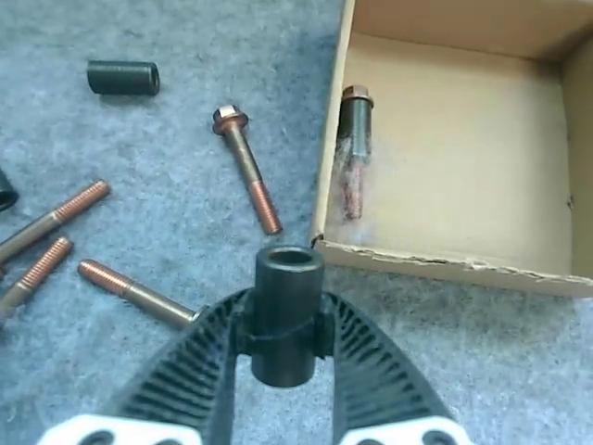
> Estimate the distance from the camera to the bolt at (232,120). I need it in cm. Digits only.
22.8
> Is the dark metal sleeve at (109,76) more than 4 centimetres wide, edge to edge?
No.
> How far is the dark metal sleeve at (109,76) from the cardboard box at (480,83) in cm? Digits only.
21.8
